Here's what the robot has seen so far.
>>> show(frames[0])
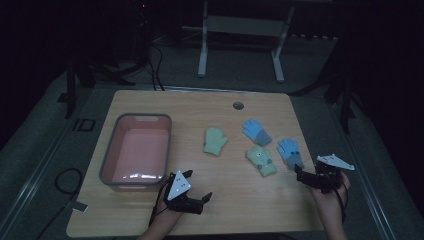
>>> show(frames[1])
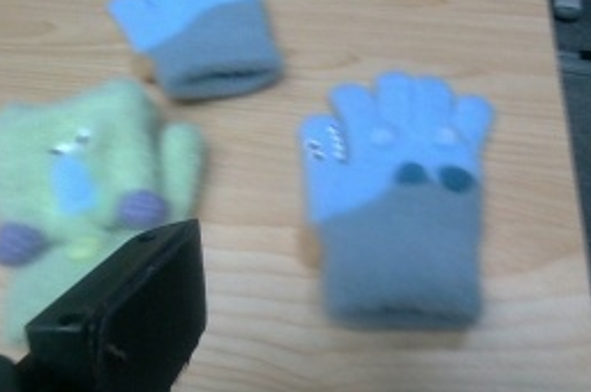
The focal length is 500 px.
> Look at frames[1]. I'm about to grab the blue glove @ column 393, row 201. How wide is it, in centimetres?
approximately 7.0 cm
